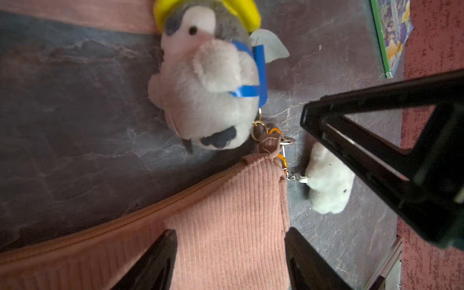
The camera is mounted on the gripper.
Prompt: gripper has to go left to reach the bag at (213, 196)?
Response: yes

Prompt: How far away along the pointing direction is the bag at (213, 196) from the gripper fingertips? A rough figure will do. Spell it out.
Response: three centimetres

